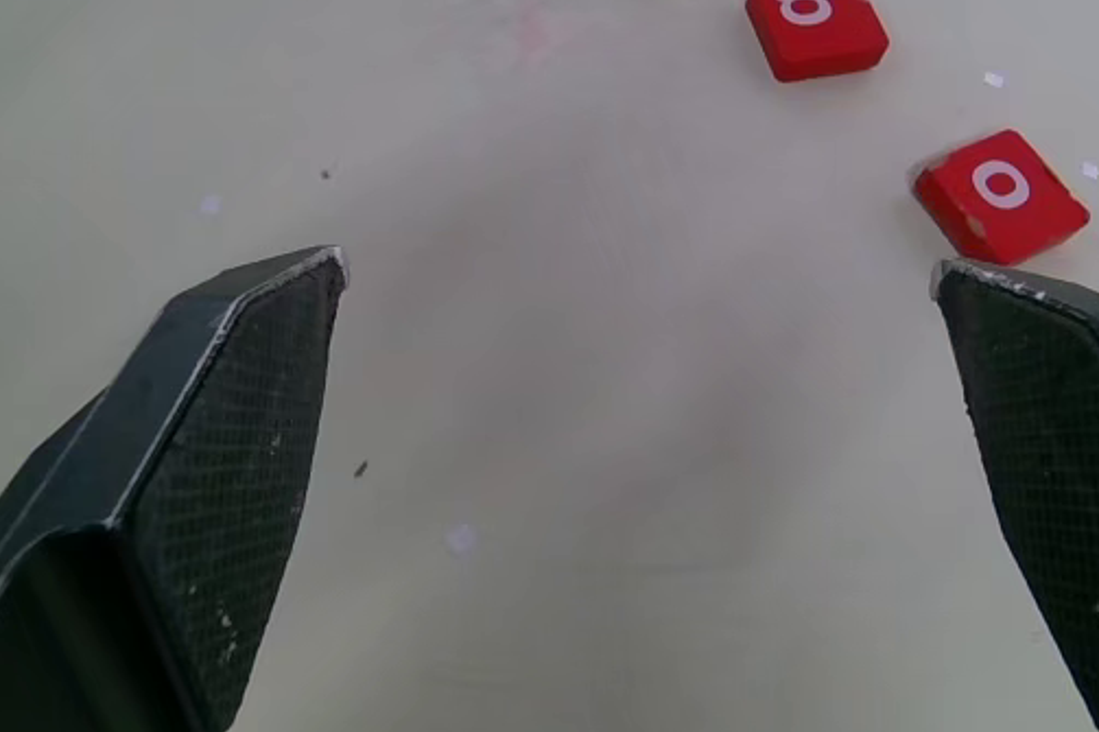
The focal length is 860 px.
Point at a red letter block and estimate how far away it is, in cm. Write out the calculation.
Pixel: (993, 195)
Endpoints: (959, 149), (1039, 253)
Size in the image = sqrt((1039 - 959)^2 + (253 - 149)^2) = 131 px
Real size ≈ 3.1 cm
Distance = focal length * real size / size in the image = 860 * 3.1 / 131 = 20.4 cm
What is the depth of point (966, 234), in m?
0.202
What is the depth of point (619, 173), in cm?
21.3
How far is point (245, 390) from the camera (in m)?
0.073
